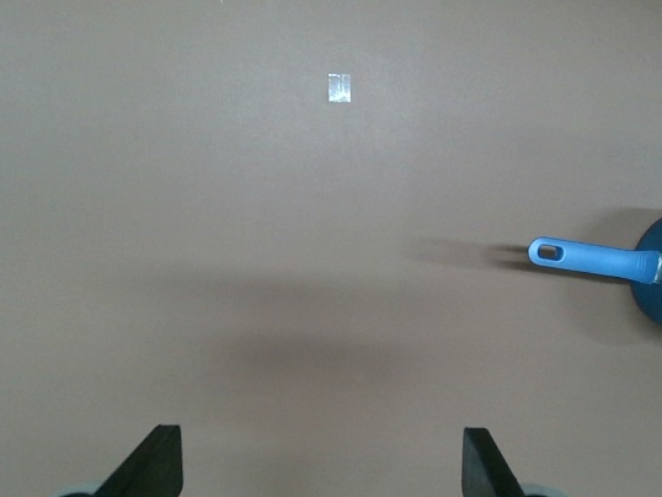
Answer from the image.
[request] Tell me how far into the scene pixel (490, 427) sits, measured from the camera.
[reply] 60.6 cm.
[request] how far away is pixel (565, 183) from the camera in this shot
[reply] 56.4 cm.
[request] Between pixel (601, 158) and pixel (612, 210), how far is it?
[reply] 6.7 cm.
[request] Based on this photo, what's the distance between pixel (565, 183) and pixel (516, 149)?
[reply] 7.5 cm.
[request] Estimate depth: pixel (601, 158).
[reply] 56.0 cm.
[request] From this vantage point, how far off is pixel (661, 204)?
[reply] 56.8 cm.
